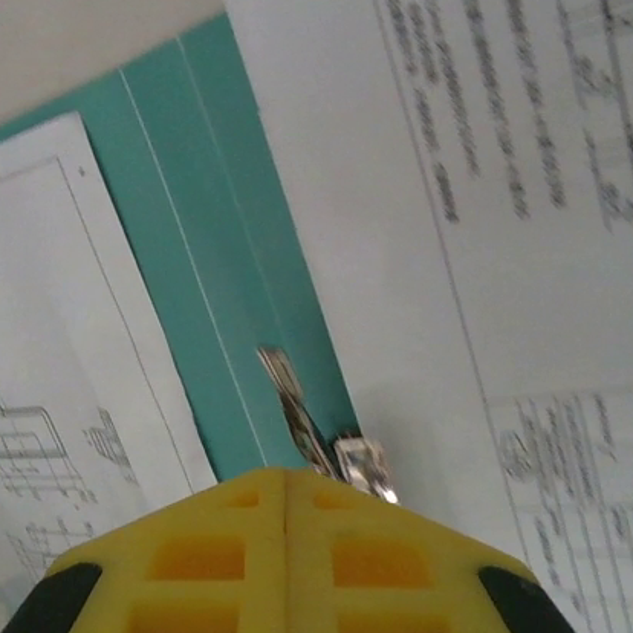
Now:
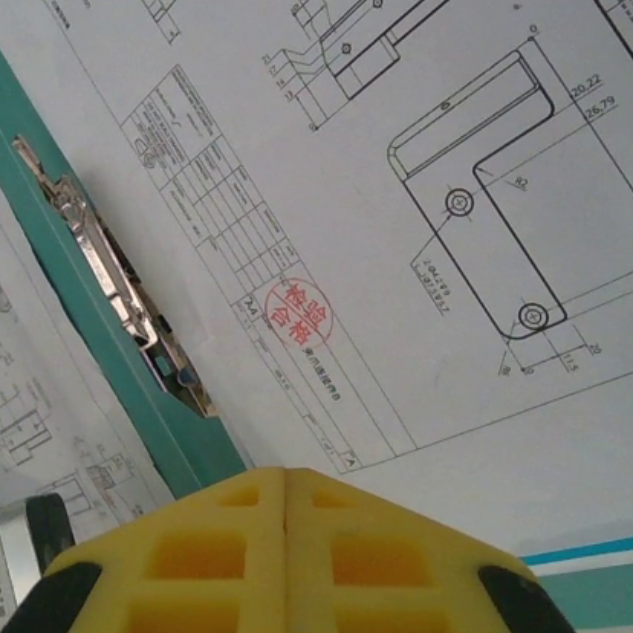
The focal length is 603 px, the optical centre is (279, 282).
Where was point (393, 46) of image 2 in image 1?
out of view
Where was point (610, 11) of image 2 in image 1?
out of view
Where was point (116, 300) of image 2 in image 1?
hidden
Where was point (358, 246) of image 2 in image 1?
out of view
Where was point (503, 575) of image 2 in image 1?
on the gripper
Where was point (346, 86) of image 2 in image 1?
out of view
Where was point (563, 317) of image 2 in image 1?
out of view
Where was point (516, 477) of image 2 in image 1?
out of view
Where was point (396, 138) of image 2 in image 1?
out of view
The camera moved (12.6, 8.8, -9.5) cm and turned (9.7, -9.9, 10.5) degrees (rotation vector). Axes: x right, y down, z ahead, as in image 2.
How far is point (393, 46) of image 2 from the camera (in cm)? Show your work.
Match in image 1: out of view, so can't triangulate
Estimated depth ≈ 15.7 cm
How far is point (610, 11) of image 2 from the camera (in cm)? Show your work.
Match in image 1: out of view, so can't triangulate
Estimated depth ≈ 12.9 cm
